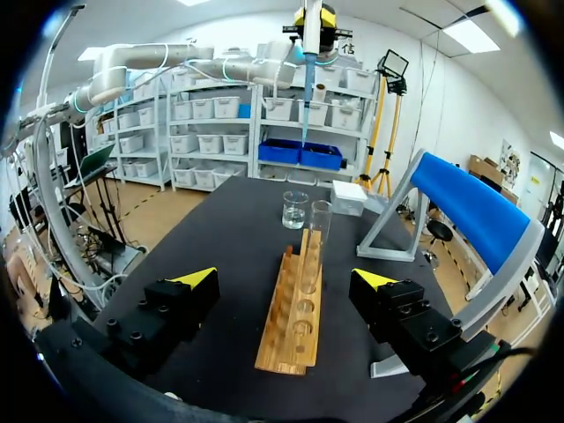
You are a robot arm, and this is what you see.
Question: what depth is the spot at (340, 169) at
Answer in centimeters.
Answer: Estimated at 187.1 cm.

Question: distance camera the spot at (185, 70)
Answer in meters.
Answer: About 1.501 m from the camera.

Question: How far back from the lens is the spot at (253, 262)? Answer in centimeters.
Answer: The camera is 37.1 cm from the spot at (253, 262).

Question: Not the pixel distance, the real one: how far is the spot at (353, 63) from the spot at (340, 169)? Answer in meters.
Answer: Roughly 1.408 m.

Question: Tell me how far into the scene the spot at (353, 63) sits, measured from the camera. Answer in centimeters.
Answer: About 168.3 cm from the camera.

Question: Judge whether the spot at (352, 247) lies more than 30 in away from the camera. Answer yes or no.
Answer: No.

